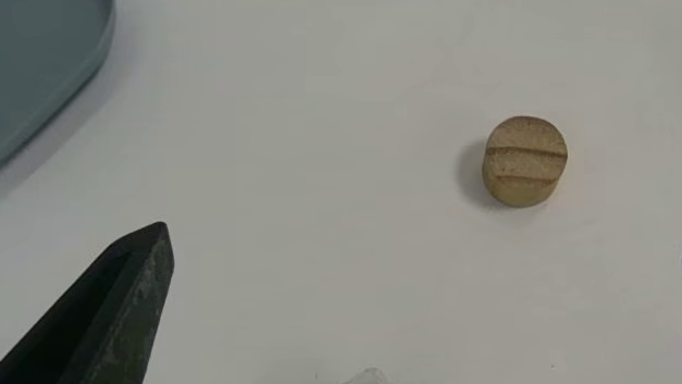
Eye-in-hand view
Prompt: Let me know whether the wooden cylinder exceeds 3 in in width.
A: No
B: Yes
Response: A

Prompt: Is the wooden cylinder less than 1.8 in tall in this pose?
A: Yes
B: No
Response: A

